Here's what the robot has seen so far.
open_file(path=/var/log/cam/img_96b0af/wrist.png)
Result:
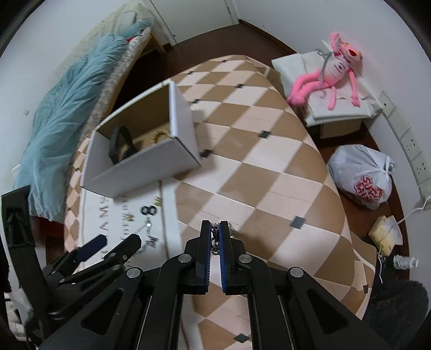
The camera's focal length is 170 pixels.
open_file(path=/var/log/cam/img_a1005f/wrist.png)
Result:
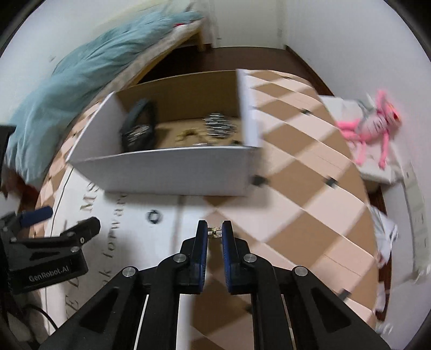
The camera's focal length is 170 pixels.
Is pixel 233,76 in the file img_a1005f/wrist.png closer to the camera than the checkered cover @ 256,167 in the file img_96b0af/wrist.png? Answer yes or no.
yes
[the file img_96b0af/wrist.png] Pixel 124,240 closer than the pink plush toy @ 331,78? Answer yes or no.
yes
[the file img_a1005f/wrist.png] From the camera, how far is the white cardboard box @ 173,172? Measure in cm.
12.5 centimetres
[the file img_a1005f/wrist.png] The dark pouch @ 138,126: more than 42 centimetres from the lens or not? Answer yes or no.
no
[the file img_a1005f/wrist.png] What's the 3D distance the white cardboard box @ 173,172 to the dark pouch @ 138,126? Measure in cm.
15.1 centimetres
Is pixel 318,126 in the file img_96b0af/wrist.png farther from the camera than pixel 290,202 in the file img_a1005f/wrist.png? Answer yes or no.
yes
